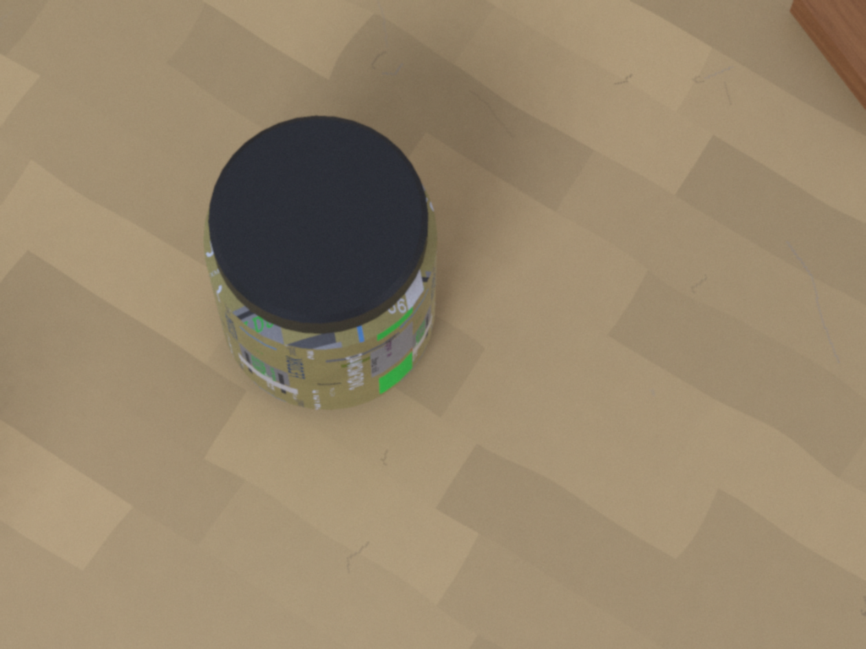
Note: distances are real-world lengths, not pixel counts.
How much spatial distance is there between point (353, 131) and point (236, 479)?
13.7 cm

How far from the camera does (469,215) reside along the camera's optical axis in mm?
854

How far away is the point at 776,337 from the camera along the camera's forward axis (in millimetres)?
842

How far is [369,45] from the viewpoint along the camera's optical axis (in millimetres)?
872

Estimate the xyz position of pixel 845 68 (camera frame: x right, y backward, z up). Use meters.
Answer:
(0.143, -0.860, 0.089)

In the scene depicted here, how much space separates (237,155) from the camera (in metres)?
0.755

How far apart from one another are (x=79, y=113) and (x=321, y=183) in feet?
0.479

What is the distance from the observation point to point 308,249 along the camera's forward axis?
746 mm

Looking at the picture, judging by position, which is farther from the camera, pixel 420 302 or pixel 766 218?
pixel 766 218

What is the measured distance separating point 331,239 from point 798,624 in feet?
0.676

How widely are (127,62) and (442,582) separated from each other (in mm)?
215

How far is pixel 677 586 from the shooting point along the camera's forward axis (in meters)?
0.817

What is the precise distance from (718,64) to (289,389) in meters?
0.195

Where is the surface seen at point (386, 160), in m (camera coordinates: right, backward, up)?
(-0.014, -0.755, 0.050)

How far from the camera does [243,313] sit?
0.759 m

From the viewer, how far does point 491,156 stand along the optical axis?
0.860m

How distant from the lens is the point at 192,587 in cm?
81.6

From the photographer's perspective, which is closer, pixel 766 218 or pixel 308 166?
pixel 308 166

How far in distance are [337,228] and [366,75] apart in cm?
13.4

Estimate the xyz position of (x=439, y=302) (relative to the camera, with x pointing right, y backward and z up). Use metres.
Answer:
(0.002, -0.845, 0.008)

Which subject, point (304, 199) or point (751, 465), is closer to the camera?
point (304, 199)
